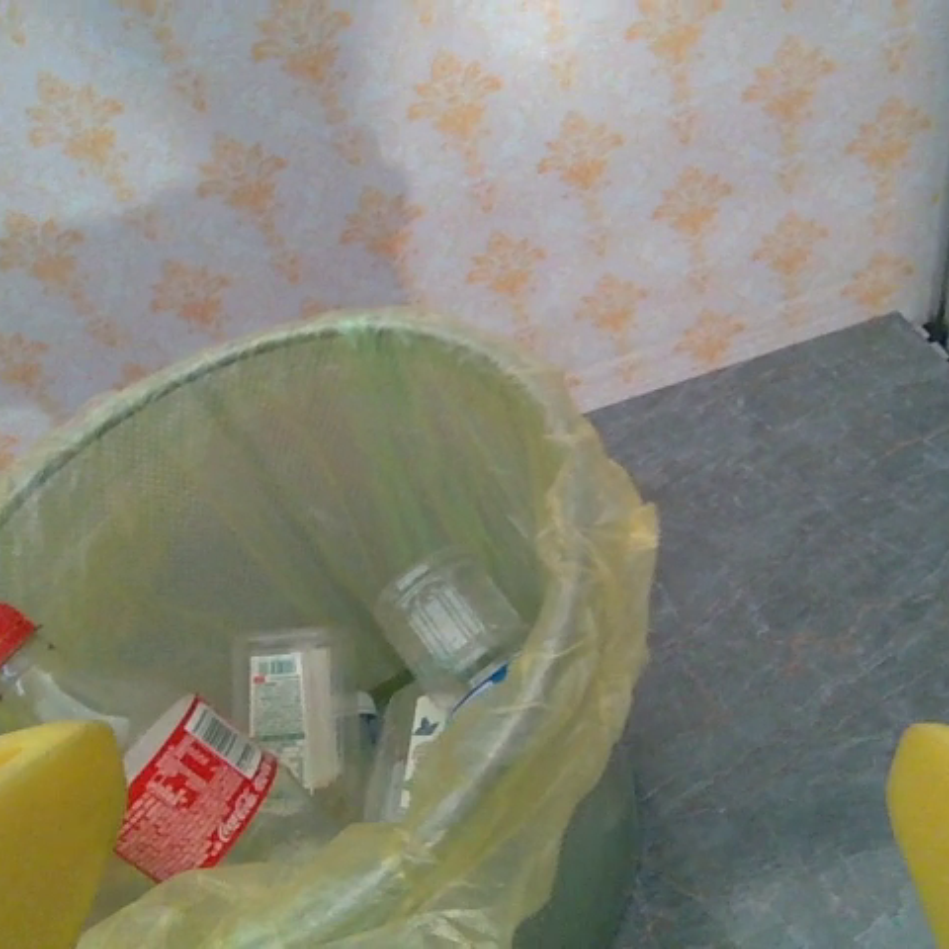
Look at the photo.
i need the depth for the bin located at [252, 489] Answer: The bin sits about 393mm away.
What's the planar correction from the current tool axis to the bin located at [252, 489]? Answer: Move the gripper 129mm left and 109mm down.
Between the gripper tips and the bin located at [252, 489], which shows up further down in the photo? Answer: The gripper tips are further down in the photo.
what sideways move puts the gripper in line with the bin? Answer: That's 129mm left.
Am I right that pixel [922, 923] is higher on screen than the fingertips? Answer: No.
